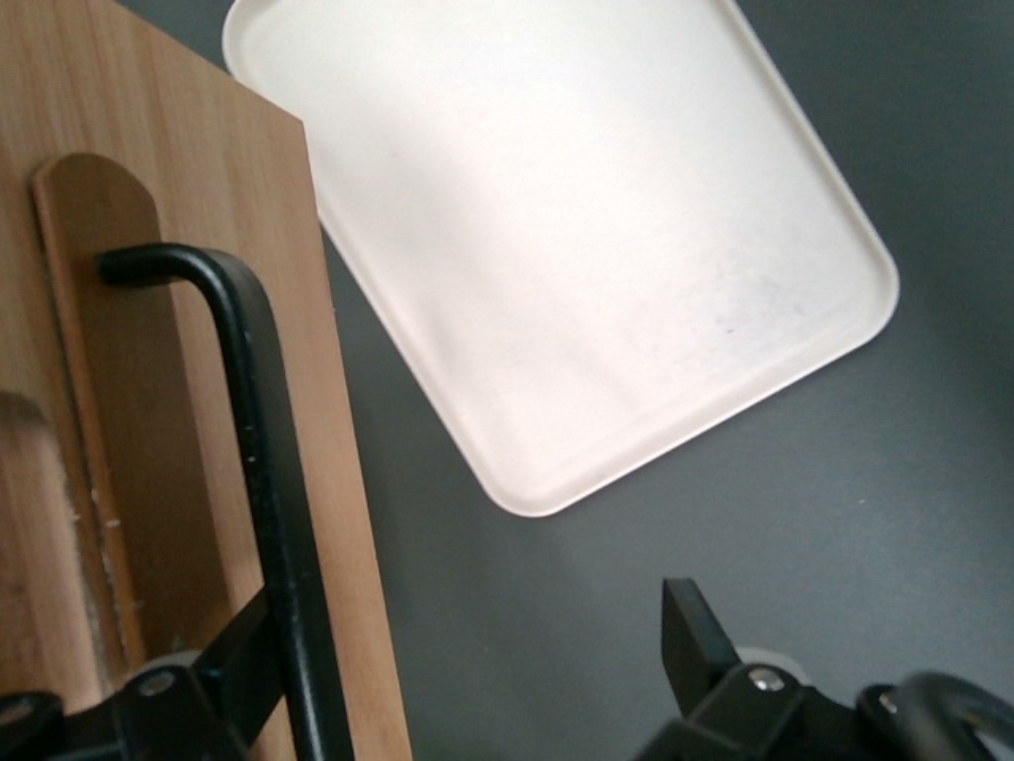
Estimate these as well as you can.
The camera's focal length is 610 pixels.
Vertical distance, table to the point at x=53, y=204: 28 cm.
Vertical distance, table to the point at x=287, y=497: 27 cm.
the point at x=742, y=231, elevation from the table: 0 cm.
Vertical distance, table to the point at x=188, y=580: 27 cm.
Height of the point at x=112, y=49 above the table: 25 cm.
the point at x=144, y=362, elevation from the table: 26 cm.
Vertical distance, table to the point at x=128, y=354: 27 cm.
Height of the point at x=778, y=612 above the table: 0 cm.
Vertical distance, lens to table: 39 cm.
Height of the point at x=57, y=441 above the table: 29 cm.
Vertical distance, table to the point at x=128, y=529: 28 cm.
